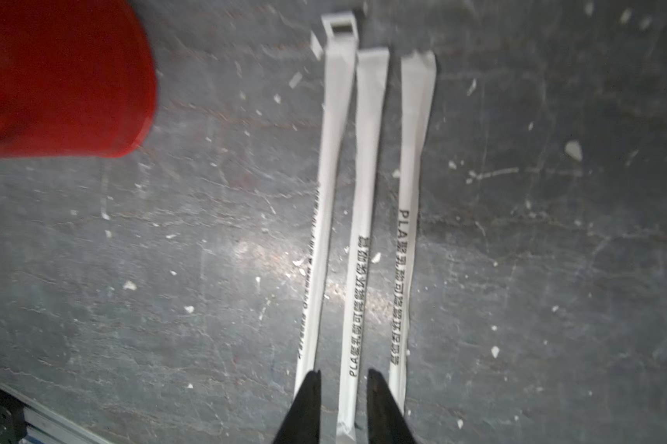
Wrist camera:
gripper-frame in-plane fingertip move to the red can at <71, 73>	Left: 124 mm and up: 96 mm
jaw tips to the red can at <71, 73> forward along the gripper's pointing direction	70 mm
